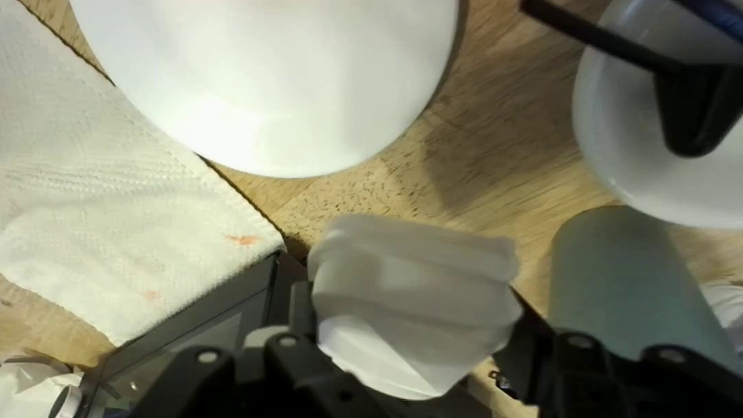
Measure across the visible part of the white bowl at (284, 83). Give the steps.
Physical size ≈ 16.0 cm
Edges: (120, 88), (434, 88)
Size in pixels = 434 - 120 = 314 px
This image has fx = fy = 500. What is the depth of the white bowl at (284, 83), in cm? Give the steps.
Depth = focal length · physical size / size in pixels = 500 · 16.0 / 314 = 25.5 cm
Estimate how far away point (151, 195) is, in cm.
34.5
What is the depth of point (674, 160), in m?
0.220
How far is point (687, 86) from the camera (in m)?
0.193
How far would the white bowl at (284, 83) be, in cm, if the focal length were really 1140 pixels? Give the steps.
Depth = focal length · physical size / size in pixels = 1140 · 16.0 / 314 = 58.1 cm
